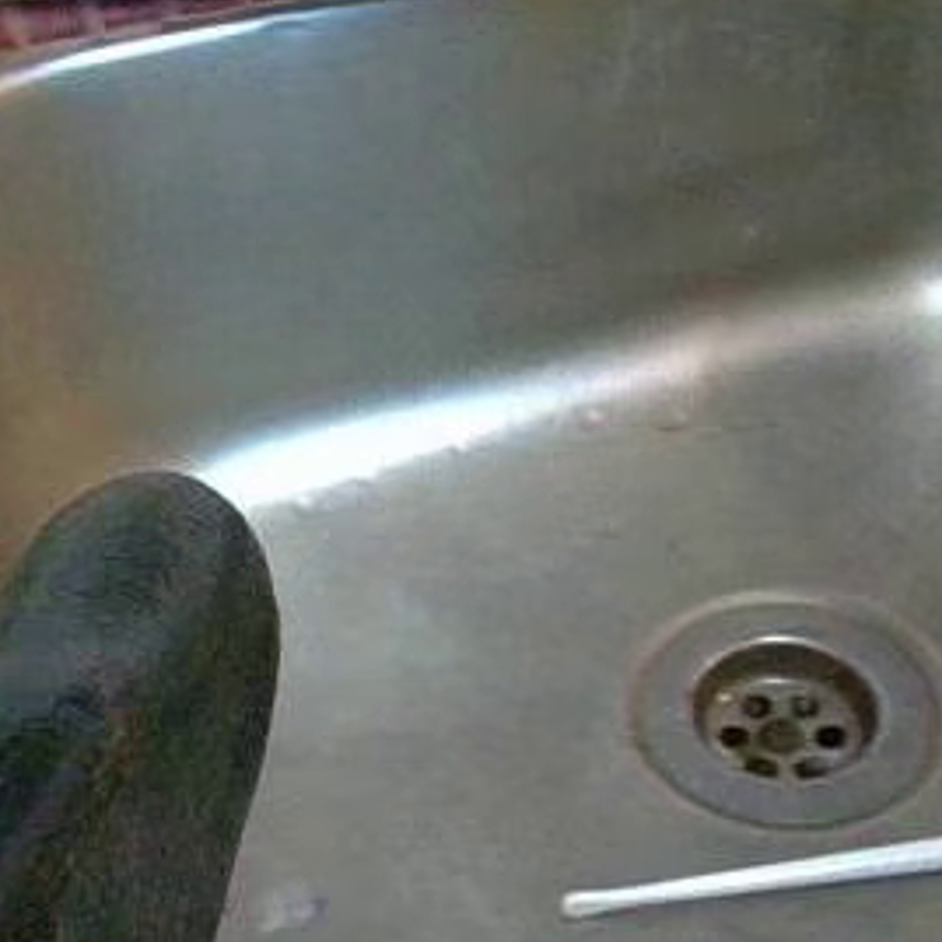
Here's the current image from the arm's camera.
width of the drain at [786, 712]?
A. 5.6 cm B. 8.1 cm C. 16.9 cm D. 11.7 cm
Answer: B
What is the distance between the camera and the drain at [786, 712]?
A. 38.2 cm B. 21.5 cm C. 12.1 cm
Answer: A
